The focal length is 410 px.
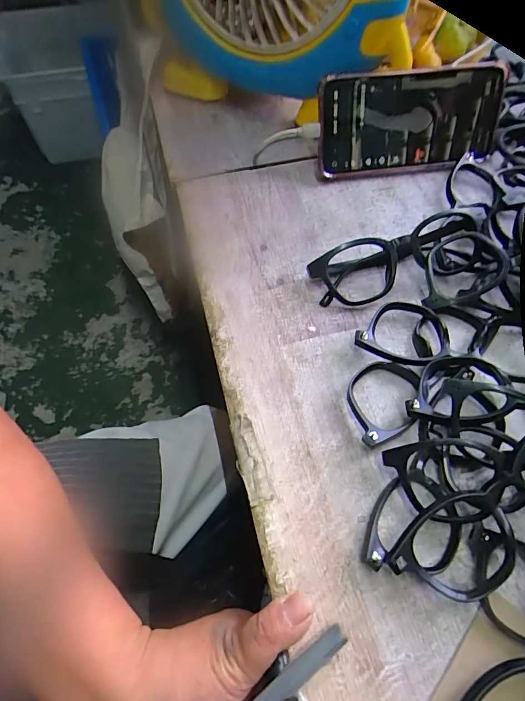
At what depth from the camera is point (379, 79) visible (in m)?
0.345

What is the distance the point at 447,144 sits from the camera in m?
0.380

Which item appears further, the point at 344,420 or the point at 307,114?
the point at 307,114

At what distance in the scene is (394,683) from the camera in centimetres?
20.8

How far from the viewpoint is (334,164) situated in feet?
1.216

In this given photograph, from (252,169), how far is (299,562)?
0.332 meters

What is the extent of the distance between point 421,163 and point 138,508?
1.410ft

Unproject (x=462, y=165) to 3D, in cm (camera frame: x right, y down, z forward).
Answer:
(18.5, -17.1, 38.2)

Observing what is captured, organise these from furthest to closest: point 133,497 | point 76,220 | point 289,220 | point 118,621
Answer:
point 76,220
point 133,497
point 289,220
point 118,621

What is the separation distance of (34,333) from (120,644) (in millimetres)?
1112

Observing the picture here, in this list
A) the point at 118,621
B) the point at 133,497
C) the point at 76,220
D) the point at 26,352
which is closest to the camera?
the point at 118,621

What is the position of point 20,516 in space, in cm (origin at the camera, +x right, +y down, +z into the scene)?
(-14.0, 9.6, 23.8)

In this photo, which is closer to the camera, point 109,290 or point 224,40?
point 224,40

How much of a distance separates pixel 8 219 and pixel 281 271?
4.455ft

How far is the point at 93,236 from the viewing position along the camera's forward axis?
52.24 inches

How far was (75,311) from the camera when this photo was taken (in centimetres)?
119.6

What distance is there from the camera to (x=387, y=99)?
0.354 m

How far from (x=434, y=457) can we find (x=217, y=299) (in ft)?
0.609

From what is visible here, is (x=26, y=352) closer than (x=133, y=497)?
No

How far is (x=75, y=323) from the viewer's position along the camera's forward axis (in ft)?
3.832

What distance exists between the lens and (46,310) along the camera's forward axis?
3.884 ft

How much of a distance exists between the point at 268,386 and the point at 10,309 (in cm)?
117.2

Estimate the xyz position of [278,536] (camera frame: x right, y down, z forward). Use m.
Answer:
(0.009, 0.108, 0.239)
